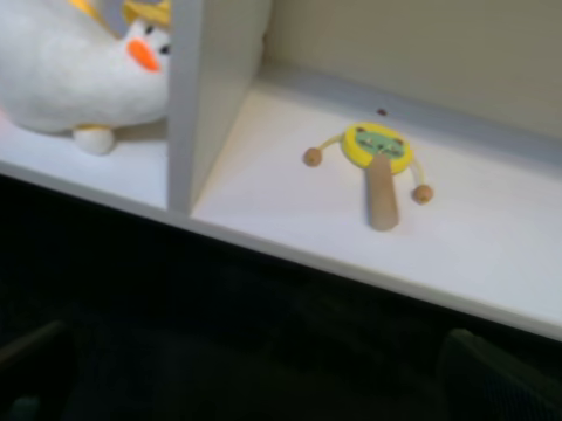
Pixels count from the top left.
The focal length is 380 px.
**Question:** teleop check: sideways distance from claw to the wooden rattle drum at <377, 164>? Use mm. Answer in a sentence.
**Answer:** To be in line with the wooden rattle drum at <377, 164>, the fingertips should slide 80 mm to the right.

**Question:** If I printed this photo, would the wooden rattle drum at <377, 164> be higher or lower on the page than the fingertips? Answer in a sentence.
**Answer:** The wooden rattle drum at <377, 164> is higher in the photo.

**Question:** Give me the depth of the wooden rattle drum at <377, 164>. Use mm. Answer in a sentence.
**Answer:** Measured from the camera, the wooden rattle drum at <377, 164> is 305 mm away.

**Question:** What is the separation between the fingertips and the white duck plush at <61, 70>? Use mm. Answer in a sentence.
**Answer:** The distance separating the white duck plush at <61, 70> from the fingertips is 201 mm.

